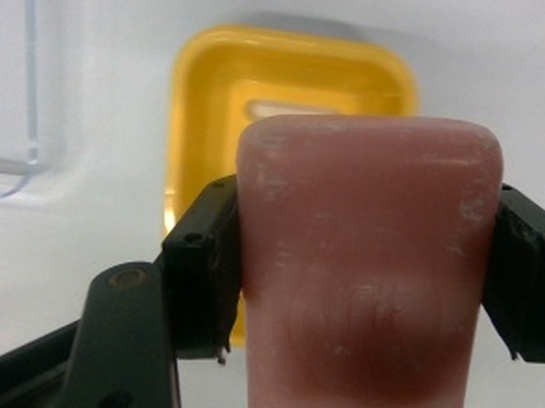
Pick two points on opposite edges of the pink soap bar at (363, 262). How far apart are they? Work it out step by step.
Physical span ≈ 4.3 cm
Edges: (242, 262), (484, 262)
Span in pixels = 484 - 242 = 242 px
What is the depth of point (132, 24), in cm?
17.6
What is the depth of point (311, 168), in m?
0.064
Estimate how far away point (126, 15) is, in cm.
17.5
